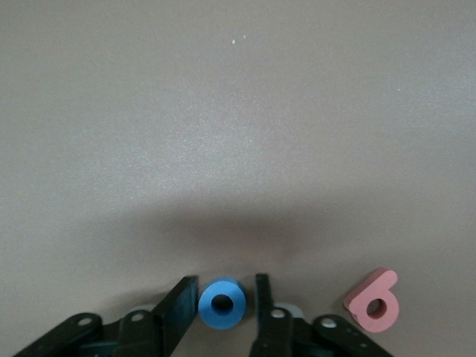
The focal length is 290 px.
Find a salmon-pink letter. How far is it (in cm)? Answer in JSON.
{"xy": [373, 300], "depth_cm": 16.1}
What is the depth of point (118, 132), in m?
0.154
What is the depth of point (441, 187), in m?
0.167
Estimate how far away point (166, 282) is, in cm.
15.3
